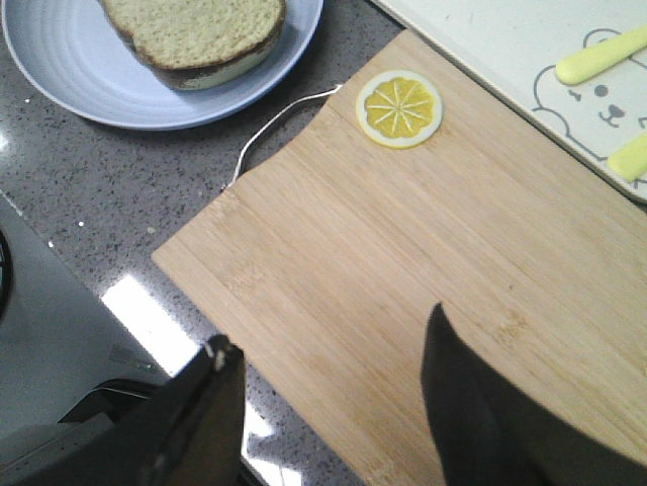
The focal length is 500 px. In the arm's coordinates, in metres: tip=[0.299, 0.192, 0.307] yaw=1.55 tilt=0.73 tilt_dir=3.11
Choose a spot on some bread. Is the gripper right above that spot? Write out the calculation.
Bread: at (198, 45)
Going straight down, the gripper lands at: (329, 401)
Offset right in the image ≈ -0.079 m
Offset up in the image ≈ 0.212 m
Image right, in the arm's axes = (cos(yaw), sin(yaw)) = (cos(1.55), sin(1.55)) = (0.021, 1.000)
Image up, in the arm's axes = (-sin(yaw), cos(yaw)) = (-1.000, 0.021)
Move = offset right × image right + offset up × image up = -0.079 × (0.021, 1.000) + 0.212 × (-1.000, 0.021) = (-0.214, -0.075) m
Goal = tip + move = (0.299, 0.192) + (-0.214, -0.075) = (0.085, 0.117) m
Distance to move = √((-0.214)² + (-0.075)²) = 0.227 m
Lined up (within 0.02 m)? 0.227 ≥ 0.02, so no
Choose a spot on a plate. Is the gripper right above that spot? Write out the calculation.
Plate: at (64, 45)
Going straight down, the gripper lands at: (329, 401)
Offset right in the image ≈ -0.192 m
Offset up in the image ≈ 0.253 m
Image right, in the arm's axes = (cos(yaw), sin(yaw)) = (cos(1.55), sin(1.55)) = (0.021, 1.000)
Image up, in the arm's axes = (-sin(yaw), cos(yaw)) = (-1.000, 0.021)
Move = offset right × image right + offset up × image up = -0.192 × (0.021, 1.000) + 0.253 × (-1.000, 0.021) = (-0.257, -0.187) m
Goal = tip + move = (0.299, 0.192) + (-0.257, -0.187) = (0.042, 0.005) m
Distance to move = √((-0.257)² + (-0.187)²) = 0.318 m
Lined up (within 0.02 m)? 0.318 ≥ 0.02, so no
